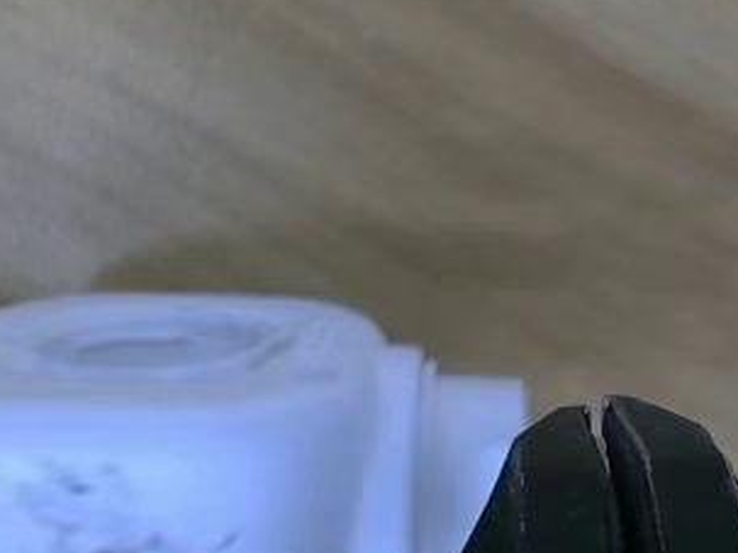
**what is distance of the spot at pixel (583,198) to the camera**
about 13.1cm

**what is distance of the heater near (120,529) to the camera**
about 8.7cm

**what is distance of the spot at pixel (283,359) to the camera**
about 10.3cm

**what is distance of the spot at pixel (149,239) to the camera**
about 13.7cm

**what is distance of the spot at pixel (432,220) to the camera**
about 13.3cm

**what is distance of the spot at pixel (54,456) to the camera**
about 8.7cm

